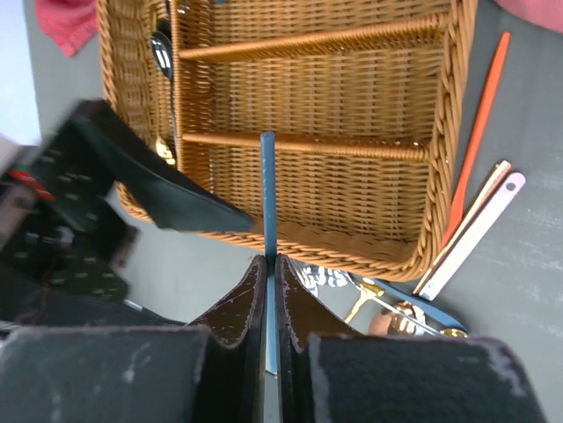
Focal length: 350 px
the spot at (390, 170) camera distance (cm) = 31.4
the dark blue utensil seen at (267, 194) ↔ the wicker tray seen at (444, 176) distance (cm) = 16.7
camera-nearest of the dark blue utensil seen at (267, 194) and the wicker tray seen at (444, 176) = dark blue utensil
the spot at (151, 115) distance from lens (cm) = 46.3
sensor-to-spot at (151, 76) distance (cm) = 44.5
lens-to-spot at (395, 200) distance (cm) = 31.6
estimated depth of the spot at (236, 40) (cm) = 37.4
